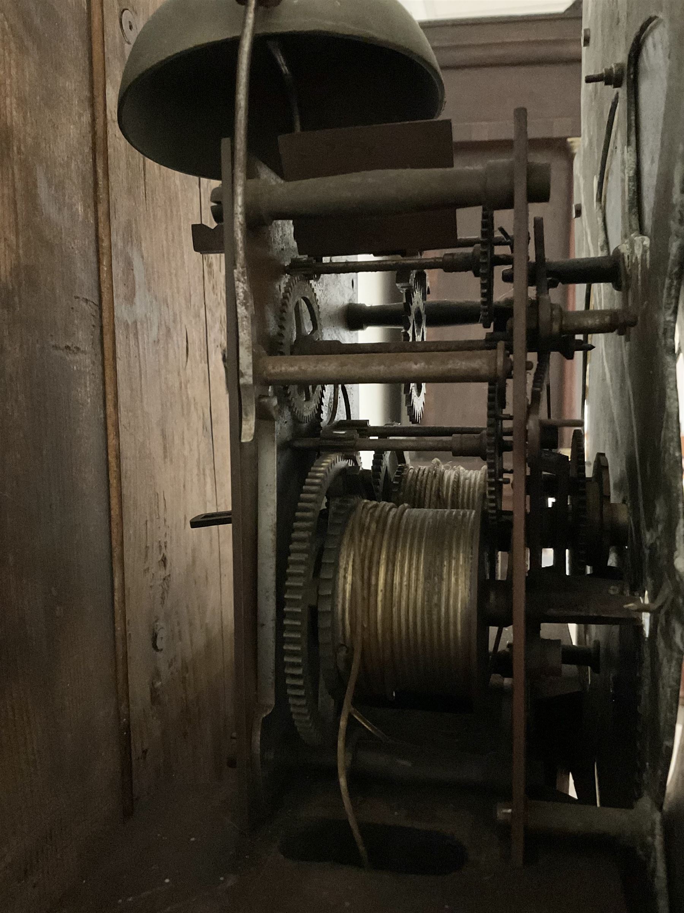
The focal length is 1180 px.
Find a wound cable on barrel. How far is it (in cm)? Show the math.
Pixel: (409, 600)
Edge pixels: (400, 505), (418, 693)
Size in pixels = √((418 - 400)² + (693 - 505)²) = 189 px
Actual size ≈ 4.4 cm
Distance from the camera = focal length × actual size / size in pixels = 1180 × 4.4 / 189 = 27.5 cm
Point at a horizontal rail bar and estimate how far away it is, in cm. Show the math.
Pixel: (390, 192)
Edge pixels: (245, 203), (549, 181)
Size in pixels = √((549 - 245)² + (203 - 181)²) = 305 px
Actual size ≈ 6.6 cm
Distance from the camera = focal length × actual size / size in pixels = 1180 × 6.6 / 305 = 25.5 cm
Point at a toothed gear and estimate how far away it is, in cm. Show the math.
Pixel: (304, 605)
Edge pixels: (302, 736), (321, 457)
Size in pixels = √((321 - 302)² + (736 - 457)²) = 280 px
Actual size ≈ 6.6 cm
Distance from the camera = focal length × actual size / size in pixels = 1180 × 6.6 / 280 = 27.8 cm
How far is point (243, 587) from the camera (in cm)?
26.4
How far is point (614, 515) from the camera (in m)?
0.30
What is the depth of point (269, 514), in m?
0.27
